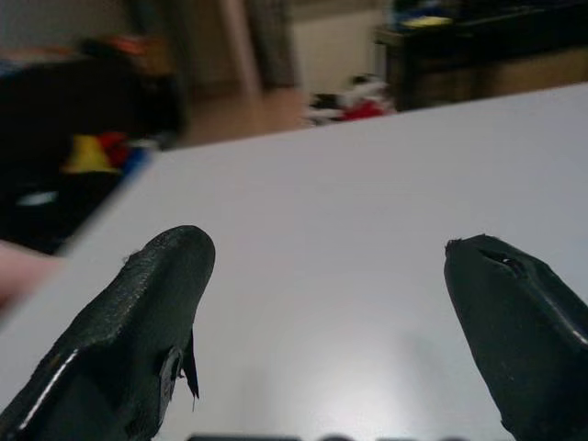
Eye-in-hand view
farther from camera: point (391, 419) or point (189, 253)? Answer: Point (391, 419)
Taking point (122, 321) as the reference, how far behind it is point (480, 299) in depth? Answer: ~0.022 meters
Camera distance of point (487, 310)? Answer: ~0.080 meters
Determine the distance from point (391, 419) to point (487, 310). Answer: ~0.135 meters
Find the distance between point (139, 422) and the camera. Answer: ~0.066 meters
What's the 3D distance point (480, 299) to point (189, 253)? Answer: ~0.066 meters
